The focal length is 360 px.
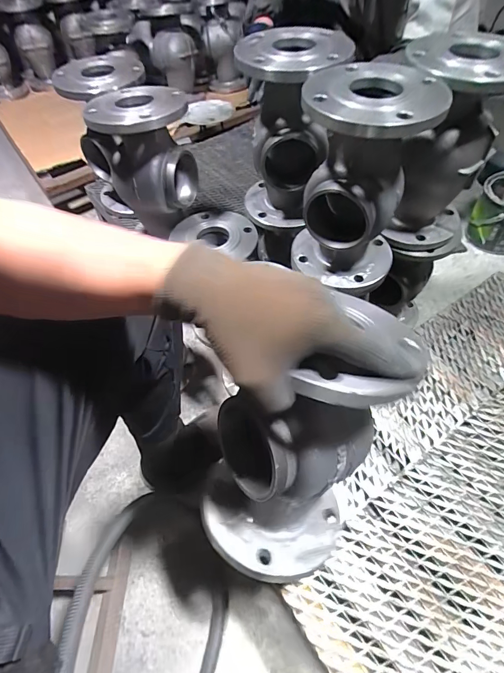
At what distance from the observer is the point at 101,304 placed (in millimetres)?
282

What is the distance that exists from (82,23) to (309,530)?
1.727 m

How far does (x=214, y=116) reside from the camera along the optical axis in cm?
118.8

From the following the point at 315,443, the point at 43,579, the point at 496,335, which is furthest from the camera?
the point at 496,335

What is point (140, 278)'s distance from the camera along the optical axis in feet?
0.822

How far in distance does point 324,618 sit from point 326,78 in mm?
697

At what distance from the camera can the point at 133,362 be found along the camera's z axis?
0.434 metres

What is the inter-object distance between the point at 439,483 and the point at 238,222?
1.943ft

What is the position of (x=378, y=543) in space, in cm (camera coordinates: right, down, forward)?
(16.8, 27.5, 48.4)

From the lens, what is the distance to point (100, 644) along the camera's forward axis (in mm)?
575

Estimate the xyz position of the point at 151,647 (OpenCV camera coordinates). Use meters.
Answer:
(-0.163, 0.503, 0.588)

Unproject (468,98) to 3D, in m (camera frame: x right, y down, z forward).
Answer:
(0.305, -0.335, 0.511)

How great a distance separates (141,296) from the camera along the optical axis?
25.4cm

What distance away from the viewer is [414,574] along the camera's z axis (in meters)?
0.464

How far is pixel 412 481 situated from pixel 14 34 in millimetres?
1979

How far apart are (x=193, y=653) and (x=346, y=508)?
1.171 feet

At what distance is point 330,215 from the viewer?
626mm

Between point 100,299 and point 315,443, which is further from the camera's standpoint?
point 315,443

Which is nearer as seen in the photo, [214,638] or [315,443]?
[315,443]

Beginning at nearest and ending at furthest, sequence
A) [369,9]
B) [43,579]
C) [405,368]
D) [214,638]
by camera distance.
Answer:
[405,368], [43,579], [214,638], [369,9]

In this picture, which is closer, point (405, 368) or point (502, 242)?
point (405, 368)

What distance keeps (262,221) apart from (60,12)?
1419mm

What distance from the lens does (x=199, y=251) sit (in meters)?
0.252
